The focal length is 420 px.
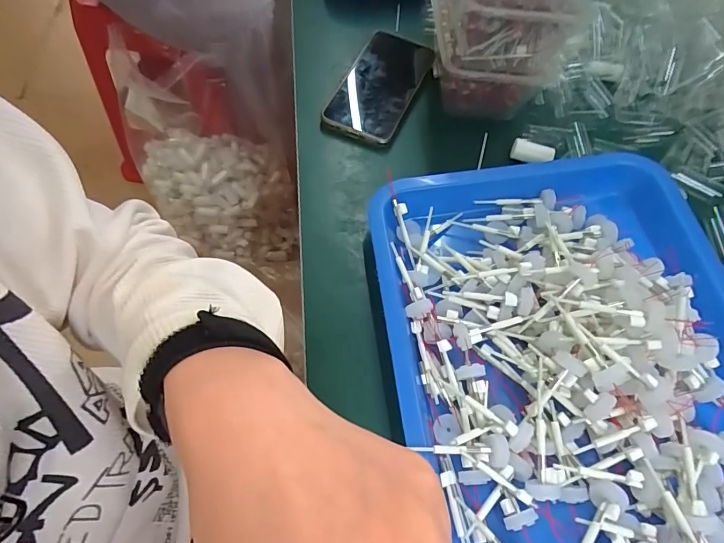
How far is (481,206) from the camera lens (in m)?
0.383

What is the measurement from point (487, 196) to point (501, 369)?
158 mm

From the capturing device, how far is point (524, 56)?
0.412 meters

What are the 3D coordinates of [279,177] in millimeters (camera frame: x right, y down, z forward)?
(-215, -244, 1129)

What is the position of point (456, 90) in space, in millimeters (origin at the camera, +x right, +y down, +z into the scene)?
(107, -201, 480)

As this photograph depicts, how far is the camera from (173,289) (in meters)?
0.215

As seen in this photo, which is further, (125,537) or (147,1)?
(147,1)

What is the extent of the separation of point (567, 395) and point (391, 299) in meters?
0.141

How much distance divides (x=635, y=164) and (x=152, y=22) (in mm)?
838

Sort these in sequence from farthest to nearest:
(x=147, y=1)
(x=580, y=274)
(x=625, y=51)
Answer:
(x=147, y=1) > (x=625, y=51) > (x=580, y=274)

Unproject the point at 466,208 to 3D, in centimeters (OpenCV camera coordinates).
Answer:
(9.6, -5.7, 38.6)

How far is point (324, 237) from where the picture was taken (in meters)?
0.375

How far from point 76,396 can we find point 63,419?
18 millimetres

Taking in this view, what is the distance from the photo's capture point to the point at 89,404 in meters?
0.244

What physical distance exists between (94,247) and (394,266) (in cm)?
20.0

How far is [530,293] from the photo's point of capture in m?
0.304

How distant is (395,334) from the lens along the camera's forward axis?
31.4 cm

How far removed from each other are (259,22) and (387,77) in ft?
1.597

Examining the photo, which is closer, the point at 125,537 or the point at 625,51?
the point at 125,537

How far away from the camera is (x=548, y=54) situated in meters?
0.410

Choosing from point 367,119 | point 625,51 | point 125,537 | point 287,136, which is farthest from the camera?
point 287,136

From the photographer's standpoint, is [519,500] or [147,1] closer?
[519,500]

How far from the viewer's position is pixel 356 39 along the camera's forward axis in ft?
1.774
